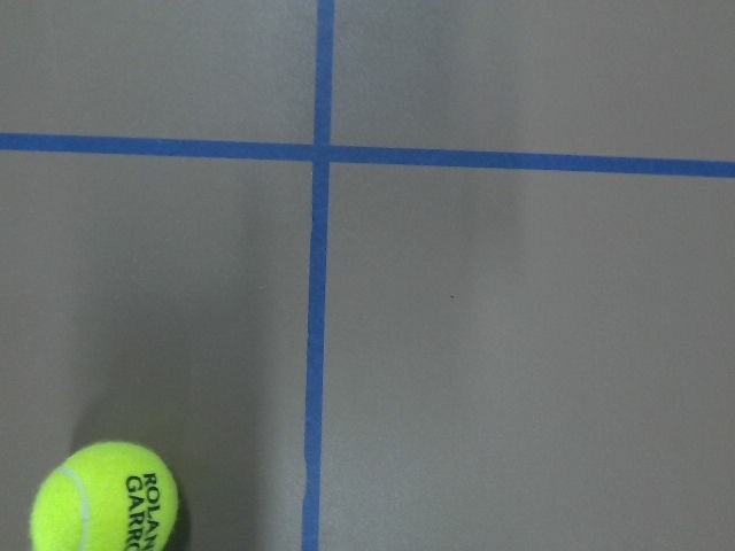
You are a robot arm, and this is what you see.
the surface at (628, 227) distance from viewpoint: 33.1cm
the surface at (270, 204) distance from viewpoint: 31.9cm
the surface at (145, 429) z-depth: 31.6cm
direct distance the surface at (680, 489)–the surface at (620, 126): 23.0cm
depth to the surface at (620, 126): 32.9cm
the surface at (145, 429) → the surface at (628, 227) length: 31.9cm
